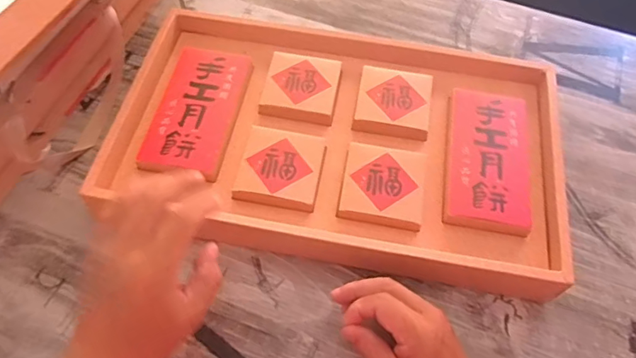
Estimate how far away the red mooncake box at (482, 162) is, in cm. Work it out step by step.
Opposite edges: (494, 94), (487, 230)
Actual size: about 14.8 cm
Size in pixels = sqrt((494 - 487)^2 + (230 - 94)^2) = 136 px
Focal length: about 500 px
Depth = focal length * actual size / size in pixels = 500 * 14.8 / 136 = 54.4 cm
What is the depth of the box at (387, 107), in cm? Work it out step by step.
Opposite edges: (357, 97), (430, 108)
Actual size: about 8.6 cm
Size in pixels = sqrt((430 - 357)^2 + (108 - 97)^2) = 74 px
Depth = focal length * actual size / size in pixels = 500 * 8.6 / 74 = 58.1 cm
